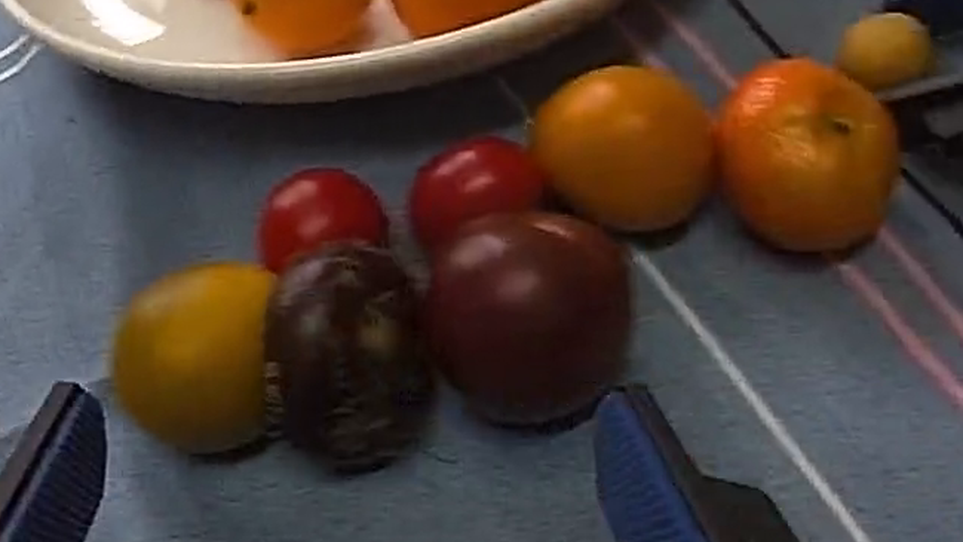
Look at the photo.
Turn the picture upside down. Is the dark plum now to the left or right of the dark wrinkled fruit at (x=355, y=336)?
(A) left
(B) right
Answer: A
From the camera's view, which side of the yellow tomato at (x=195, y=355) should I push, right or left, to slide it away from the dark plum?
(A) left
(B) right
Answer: B
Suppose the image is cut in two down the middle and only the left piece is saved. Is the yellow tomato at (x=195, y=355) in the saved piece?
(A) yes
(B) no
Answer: A
